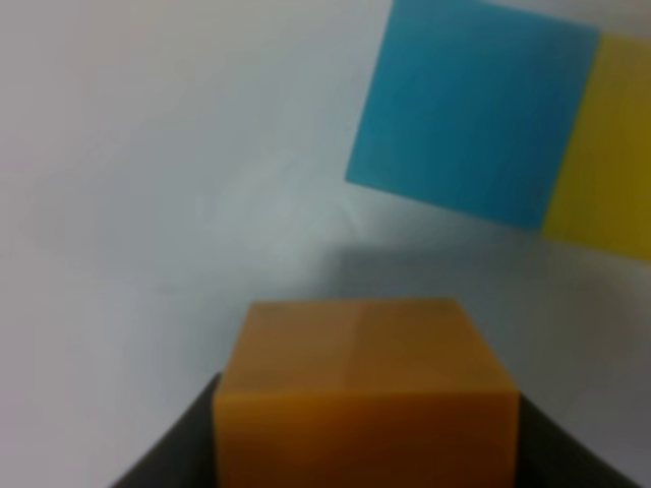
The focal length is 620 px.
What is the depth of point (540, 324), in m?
0.164
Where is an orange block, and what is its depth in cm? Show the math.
Position in the image: (340, 393)
Endpoints: (216, 393), (518, 393)
Size in pixels = 518 - 216 = 302 px
Physical size ≈ 4.5 cm
Distance from the camera = focal length × physical size / size in pixels = 620 × 4.5 / 302 = 9.2 cm
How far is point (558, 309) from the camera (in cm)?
16.3
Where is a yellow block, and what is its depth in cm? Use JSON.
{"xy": [600, 208], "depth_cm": 15.8}
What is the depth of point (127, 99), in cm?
17.6
